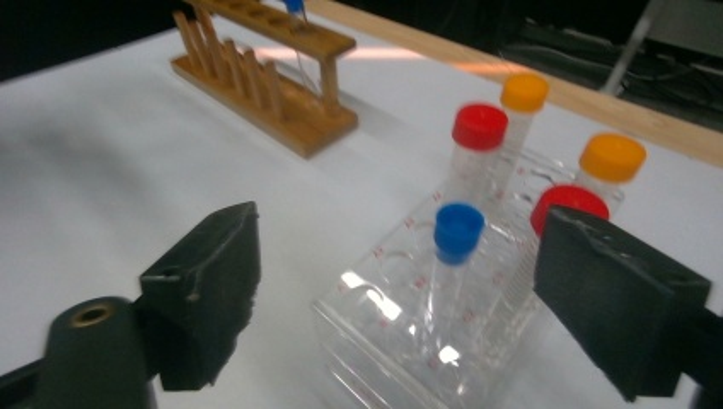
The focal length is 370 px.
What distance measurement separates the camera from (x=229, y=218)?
8.4 cm

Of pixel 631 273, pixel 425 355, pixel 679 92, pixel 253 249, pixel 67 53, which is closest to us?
pixel 631 273

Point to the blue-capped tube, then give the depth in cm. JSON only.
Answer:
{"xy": [457, 234], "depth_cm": 12.1}

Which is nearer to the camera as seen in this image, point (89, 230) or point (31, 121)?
point (89, 230)

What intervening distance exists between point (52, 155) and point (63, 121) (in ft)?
0.184

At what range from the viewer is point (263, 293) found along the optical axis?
23.7 cm

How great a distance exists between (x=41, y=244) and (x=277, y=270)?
0.177 m

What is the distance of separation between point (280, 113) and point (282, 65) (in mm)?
140

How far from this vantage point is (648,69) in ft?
5.278

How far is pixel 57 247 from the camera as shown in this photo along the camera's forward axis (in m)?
0.264

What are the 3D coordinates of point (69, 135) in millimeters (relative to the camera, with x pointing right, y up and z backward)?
(-283, 66, -356)

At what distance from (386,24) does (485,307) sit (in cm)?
52.8

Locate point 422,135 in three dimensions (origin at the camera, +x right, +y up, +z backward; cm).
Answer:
(5.7, 6.4, -34.8)

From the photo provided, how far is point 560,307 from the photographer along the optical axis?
0.085 m

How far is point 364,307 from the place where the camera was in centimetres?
15.5

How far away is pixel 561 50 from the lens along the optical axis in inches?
70.52

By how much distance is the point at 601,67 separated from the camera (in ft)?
5.501

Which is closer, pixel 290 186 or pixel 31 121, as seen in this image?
pixel 290 186
